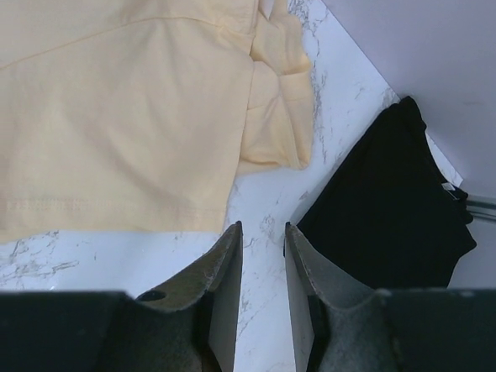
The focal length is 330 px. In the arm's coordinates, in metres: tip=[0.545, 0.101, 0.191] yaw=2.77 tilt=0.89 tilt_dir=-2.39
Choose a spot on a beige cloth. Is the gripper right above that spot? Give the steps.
Beige cloth: at (145, 92)
Going straight down, the gripper lands at: (175, 194)
Error right in the image ≈ -0.024 m
Error up in the image ≈ 0.089 m
Image right, in the arm's axes = (cos(yaw), sin(yaw)) = (cos(2.77), sin(2.77)) = (-0.932, 0.363)
Image up, in the arm's axes = (-sin(yaw), cos(yaw)) = (-0.363, -0.932)
Move = error right × image right + error up × image up = -0.024 × (-0.932, 0.363) + 0.089 × (-0.363, -0.932) = (-0.010, -0.092) m
New position = tip + move = (0.545, 0.101) + (-0.010, -0.092) = (0.535, 0.009) m
Distance to move = √((-0.010)² + (-0.092)²) = 0.093 m
Lined up (within 0.02 m)? 0.093 ≥ 0.02, so no
